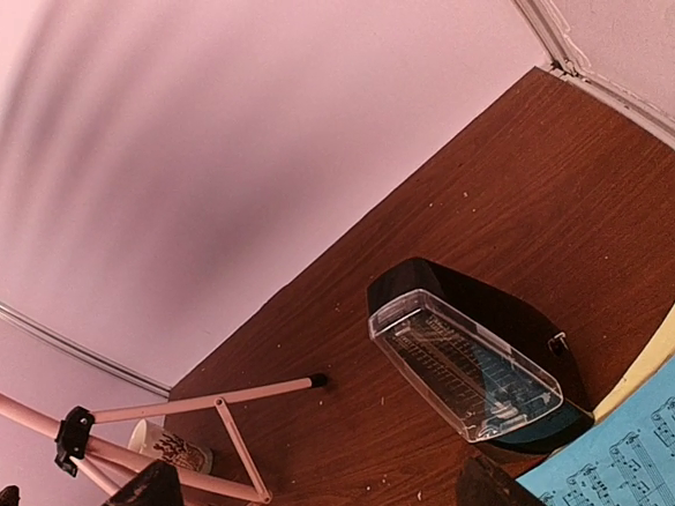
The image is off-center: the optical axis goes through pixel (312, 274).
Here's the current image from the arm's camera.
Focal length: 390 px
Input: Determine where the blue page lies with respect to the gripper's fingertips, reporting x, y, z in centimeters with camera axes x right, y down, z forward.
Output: [21.3, 9.5, 10.4]
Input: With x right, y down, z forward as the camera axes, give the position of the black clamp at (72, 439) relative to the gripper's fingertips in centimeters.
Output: [-23.7, 10.7, 21.9]
